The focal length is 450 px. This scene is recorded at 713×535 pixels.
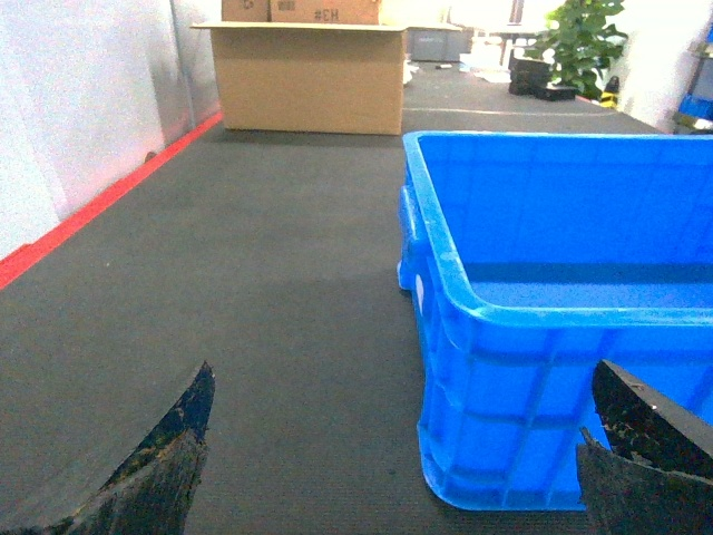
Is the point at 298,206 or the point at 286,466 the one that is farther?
the point at 298,206

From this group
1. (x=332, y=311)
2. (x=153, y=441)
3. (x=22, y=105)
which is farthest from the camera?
(x=22, y=105)

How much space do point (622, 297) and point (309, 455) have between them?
1.279 feet

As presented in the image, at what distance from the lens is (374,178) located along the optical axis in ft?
2.901

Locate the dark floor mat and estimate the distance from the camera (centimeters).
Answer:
(224, 289), 53.3 centimeters

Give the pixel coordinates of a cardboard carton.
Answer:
(310,75)

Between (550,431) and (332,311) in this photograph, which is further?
(332,311)

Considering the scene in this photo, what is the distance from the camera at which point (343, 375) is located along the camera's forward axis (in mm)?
412

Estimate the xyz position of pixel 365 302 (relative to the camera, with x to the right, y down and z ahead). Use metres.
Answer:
(-0.003, 0.029, 0.511)

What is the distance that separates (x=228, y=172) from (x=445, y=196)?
53.8cm

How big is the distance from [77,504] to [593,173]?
0.550 meters

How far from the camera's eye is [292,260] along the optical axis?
59.5 centimetres

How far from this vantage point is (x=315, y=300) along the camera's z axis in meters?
0.514

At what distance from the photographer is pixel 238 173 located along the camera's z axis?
2.928 feet

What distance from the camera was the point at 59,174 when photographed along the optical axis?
70.3cm

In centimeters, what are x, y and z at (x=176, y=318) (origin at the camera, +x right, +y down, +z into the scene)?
(-20.5, 4.4, 48.3)

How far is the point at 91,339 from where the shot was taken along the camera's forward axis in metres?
0.451

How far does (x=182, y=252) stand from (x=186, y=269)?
0.048 meters

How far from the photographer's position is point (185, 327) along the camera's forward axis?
47.1 centimetres
